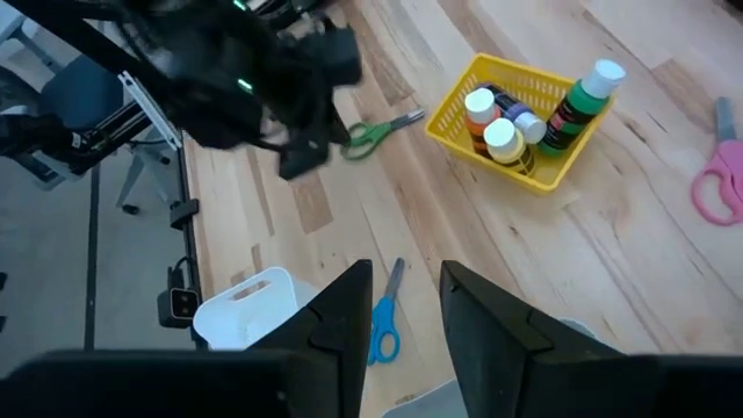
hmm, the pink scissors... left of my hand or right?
The answer is right.
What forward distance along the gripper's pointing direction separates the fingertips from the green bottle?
Roughly 25.4 cm.
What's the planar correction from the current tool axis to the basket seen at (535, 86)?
Move 16.3 cm to the right and 3.9 cm up.
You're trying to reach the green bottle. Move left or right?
right
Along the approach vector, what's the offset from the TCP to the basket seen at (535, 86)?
Roughly 32.4 cm.
